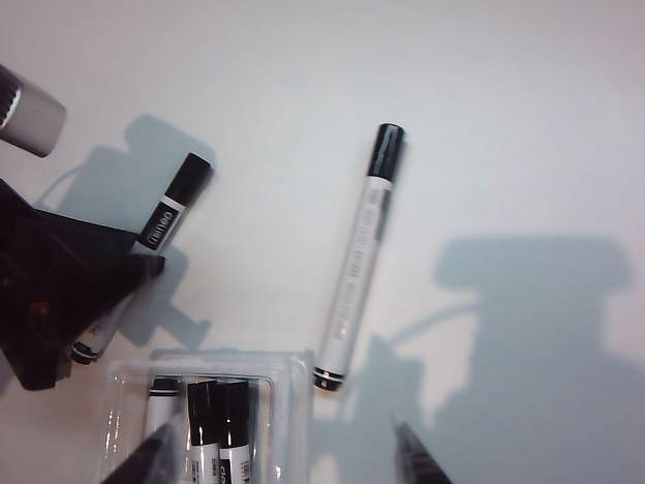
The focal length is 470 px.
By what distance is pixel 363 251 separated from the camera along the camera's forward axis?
0.26 m

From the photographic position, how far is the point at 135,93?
0.34m

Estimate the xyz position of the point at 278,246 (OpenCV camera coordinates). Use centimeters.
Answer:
(-2.6, 0.3, 27.9)

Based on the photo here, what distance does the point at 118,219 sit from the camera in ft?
1.05

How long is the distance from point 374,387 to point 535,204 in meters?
0.12

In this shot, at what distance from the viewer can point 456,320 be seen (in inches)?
9.38

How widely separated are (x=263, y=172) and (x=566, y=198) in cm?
17.2

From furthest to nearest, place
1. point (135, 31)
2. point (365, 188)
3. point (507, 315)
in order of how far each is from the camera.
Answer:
point (135, 31)
point (365, 188)
point (507, 315)

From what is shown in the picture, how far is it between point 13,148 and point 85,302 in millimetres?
218

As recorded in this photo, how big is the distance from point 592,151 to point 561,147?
15 mm

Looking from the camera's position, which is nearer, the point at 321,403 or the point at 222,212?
the point at 321,403

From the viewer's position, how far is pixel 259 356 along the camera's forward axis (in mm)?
265

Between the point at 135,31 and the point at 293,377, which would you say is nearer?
the point at 293,377

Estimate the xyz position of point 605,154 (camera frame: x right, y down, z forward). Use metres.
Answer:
(0.142, -0.044, 0.236)

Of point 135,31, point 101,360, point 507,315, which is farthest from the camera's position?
point 135,31

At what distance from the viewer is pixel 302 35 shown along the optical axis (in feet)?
1.02

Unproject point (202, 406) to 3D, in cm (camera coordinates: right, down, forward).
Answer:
(-6.3, 8.7, 25.0)

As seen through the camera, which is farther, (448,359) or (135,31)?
(135,31)

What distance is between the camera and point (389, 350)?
245mm

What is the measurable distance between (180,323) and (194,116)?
0.459 ft

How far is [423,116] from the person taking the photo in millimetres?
271

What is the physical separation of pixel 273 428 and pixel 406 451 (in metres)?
0.07

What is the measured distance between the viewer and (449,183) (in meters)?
0.26
